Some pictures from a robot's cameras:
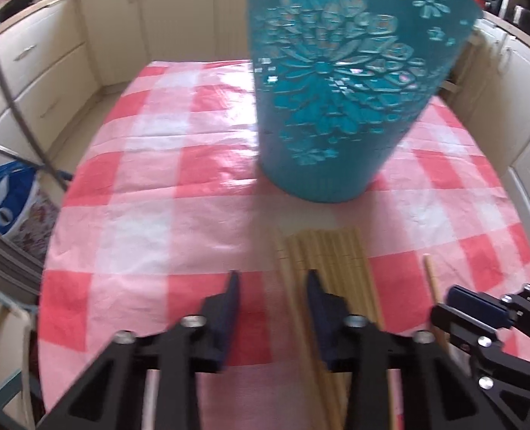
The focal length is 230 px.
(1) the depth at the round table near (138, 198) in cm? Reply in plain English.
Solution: The camera is 15.8 centimeters from the round table near (138, 198).
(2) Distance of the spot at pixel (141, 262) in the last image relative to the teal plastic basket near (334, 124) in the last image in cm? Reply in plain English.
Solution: About 13.8 centimeters.
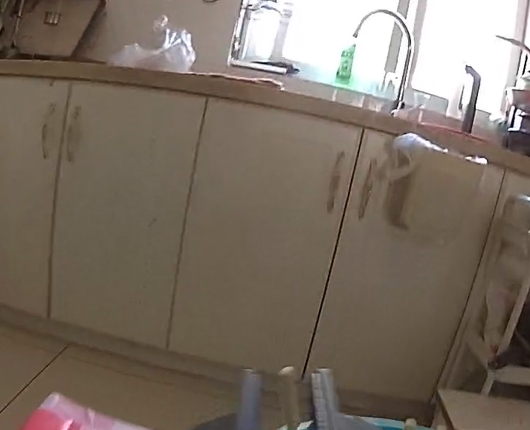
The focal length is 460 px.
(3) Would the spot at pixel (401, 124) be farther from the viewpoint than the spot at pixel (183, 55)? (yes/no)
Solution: no
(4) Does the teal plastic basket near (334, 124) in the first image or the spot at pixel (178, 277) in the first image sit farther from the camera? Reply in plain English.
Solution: The spot at pixel (178, 277) in the first image is further away.
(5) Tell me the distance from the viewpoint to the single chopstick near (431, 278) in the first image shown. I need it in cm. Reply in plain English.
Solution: The depth is 13.6 centimeters.
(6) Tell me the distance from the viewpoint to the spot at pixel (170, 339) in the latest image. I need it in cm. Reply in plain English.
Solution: It's about 118.0 centimeters away.
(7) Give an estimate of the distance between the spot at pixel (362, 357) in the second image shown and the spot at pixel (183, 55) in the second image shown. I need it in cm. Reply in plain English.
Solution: Just about 98.6 centimeters.
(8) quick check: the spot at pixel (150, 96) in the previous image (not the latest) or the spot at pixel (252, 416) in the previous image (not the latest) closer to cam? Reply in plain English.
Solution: Pretty sure it's the spot at pixel (252, 416) in the previous image (not the latest).
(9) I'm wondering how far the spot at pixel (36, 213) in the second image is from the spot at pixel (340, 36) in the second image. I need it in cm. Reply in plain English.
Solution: Close to 120.3 centimeters.
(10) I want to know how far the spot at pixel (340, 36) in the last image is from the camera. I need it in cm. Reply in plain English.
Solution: Its depth is about 160.2 centimeters.
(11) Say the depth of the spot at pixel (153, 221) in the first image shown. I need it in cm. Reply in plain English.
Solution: I'd say 14.9 centimeters.
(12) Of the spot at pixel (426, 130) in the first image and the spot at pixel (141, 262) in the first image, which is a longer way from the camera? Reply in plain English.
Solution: I'd go with the spot at pixel (426, 130) in the first image.
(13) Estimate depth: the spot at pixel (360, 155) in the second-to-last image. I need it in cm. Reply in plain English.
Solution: Depth: 12.1 centimeters.
